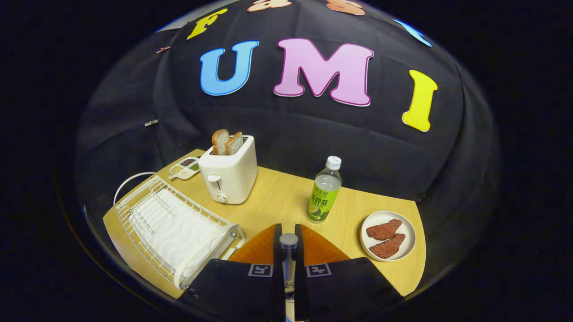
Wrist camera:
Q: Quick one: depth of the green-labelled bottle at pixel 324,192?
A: about 29.0 cm
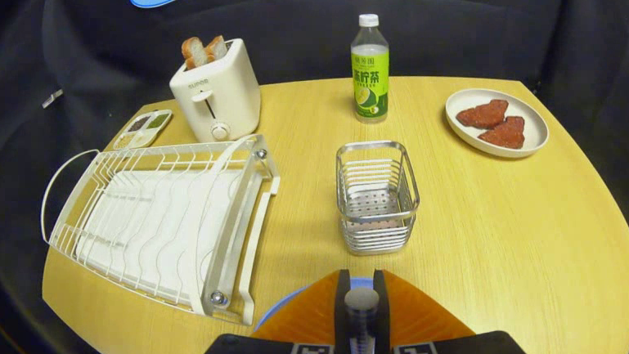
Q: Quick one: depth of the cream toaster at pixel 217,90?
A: about 38.5 cm
